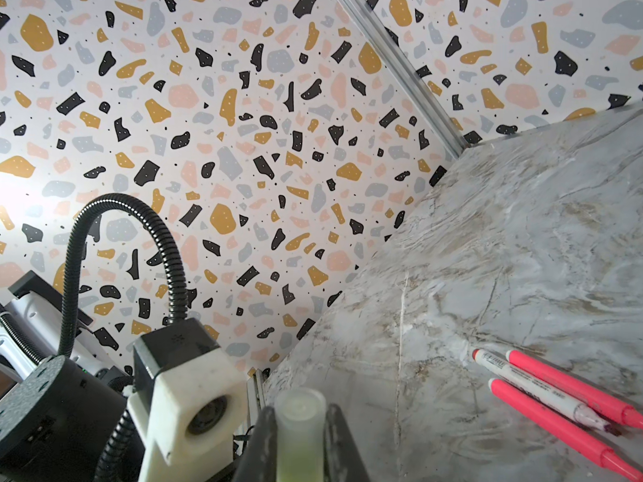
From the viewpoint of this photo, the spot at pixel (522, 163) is fifty-seven centimetres away.
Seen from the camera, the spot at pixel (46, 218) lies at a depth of sixty-two centimetres.
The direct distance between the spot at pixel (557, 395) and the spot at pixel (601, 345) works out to six centimetres.
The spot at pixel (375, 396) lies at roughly forty-three centimetres from the camera.
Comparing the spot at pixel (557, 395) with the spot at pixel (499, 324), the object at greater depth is the spot at pixel (499, 324).
